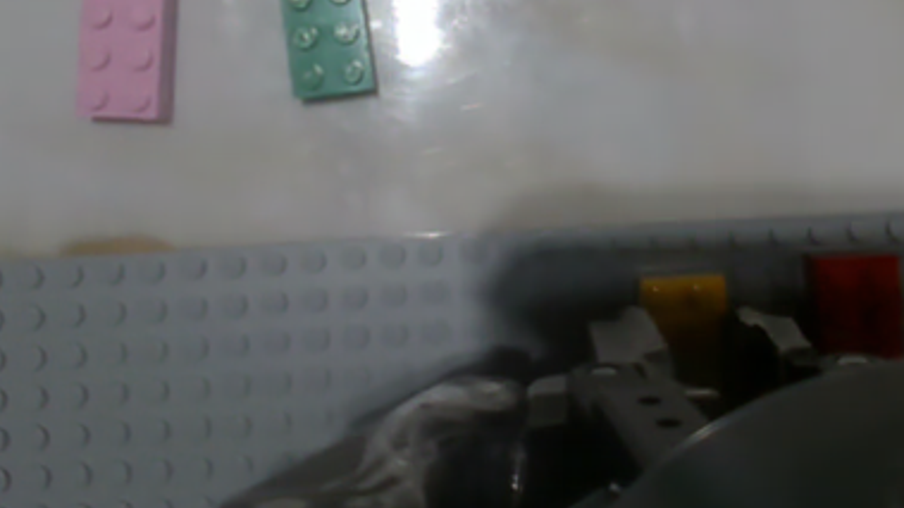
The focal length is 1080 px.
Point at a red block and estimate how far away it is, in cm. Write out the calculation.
Pixel: (855, 282)
Edge pixels: (814, 306), (902, 306)
Span in the image = 902 - 814 = 88 px
Actual span ≈ 1.7 cm
Distance from the camera = focal length · actual span / span in the image = 1080 · 1.7 / 88 = 20.9 cm
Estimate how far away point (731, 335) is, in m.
0.190
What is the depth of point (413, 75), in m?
0.223
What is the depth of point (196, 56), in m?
0.222
